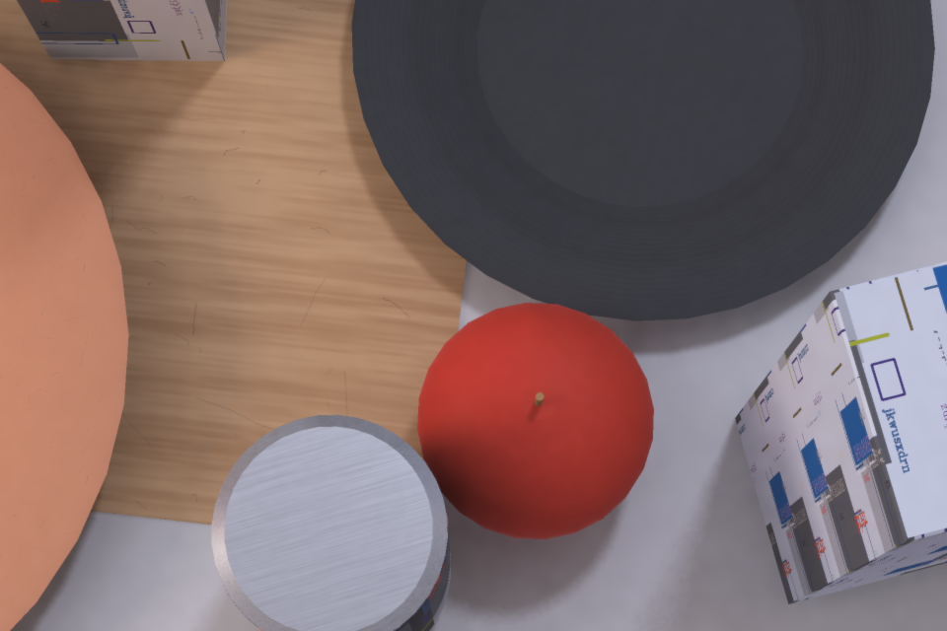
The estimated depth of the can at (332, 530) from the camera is 60.0 centimetres.
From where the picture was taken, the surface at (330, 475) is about 60.3 centimetres away.
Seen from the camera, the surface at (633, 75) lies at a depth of 75.2 centimetres.
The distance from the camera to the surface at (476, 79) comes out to 75.1 centimetres.
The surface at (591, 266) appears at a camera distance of 72.8 centimetres.
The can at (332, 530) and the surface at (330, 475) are 1.5 centimetres apart.
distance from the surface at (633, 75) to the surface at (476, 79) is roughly 5.5 centimetres
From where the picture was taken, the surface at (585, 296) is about 72.2 centimetres away.
